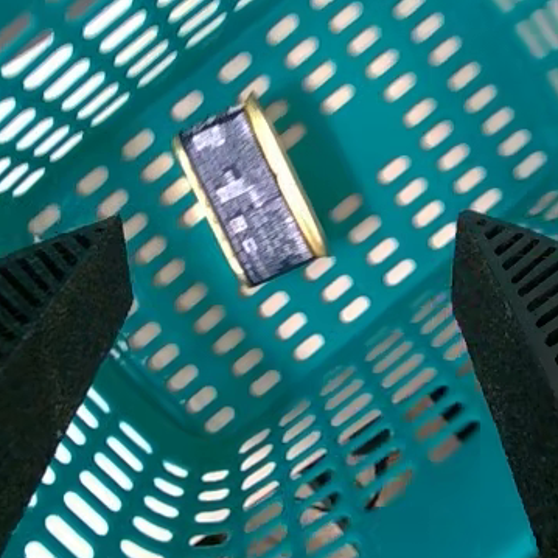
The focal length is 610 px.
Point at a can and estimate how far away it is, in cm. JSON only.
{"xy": [249, 190], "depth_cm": 32.1}
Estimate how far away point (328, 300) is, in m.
0.386
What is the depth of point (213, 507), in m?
0.328
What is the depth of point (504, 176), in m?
0.392
